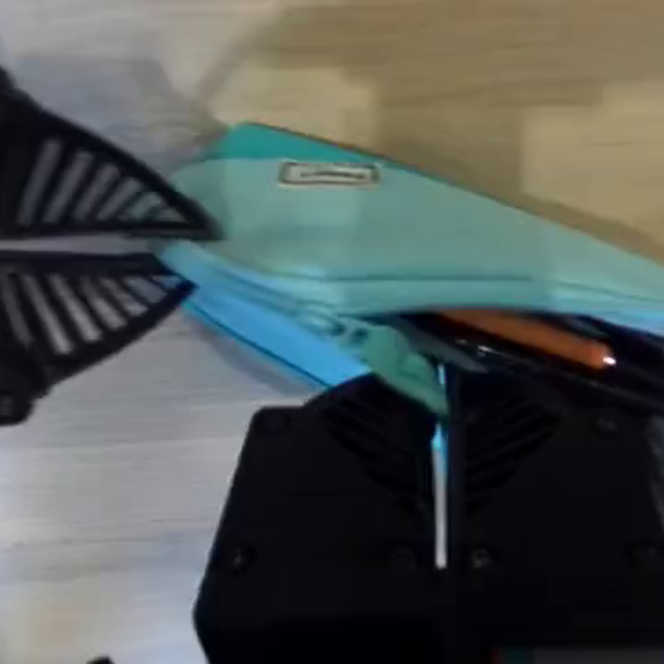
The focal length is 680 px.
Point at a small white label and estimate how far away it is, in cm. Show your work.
Position in the image: (305, 174)
Edge pixels: (281, 174), (377, 174)
Apparent size = 377 - 281 = 96 px
True size ≈ 3.2 cm
Distance from the camera = focal length · true size / apparent size = 680 · 3.2 / 96 = 22.7 cm
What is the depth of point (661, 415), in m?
0.265
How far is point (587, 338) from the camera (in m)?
0.252
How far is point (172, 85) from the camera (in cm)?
25.6
